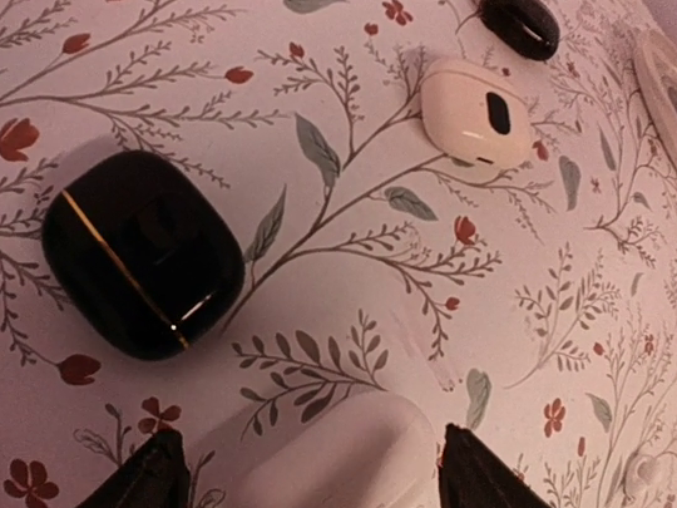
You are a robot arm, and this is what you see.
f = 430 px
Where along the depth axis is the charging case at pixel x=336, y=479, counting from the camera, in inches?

Approx. 4.0 inches

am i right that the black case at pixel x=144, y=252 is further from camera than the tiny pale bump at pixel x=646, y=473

No

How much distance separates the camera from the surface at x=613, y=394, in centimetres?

Approx. 18.6 centimetres

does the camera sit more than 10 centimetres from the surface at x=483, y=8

Yes

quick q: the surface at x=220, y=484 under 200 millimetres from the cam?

Yes

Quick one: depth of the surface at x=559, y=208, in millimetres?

Approx. 195 millimetres

